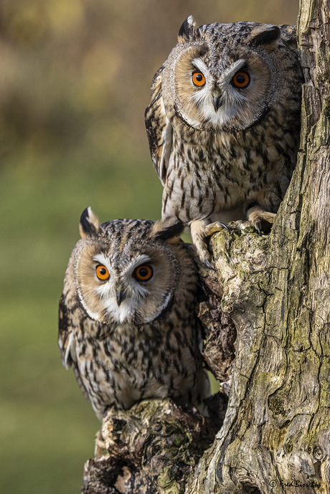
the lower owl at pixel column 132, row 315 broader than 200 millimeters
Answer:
Nope.
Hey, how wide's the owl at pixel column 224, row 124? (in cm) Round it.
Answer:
About 12 centimeters.
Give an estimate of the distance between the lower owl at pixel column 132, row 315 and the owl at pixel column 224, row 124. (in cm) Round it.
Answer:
About 17 centimeters.
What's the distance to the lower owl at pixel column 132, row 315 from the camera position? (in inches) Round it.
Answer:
About 26 inches.
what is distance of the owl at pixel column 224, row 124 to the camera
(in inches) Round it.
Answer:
About 24 inches.
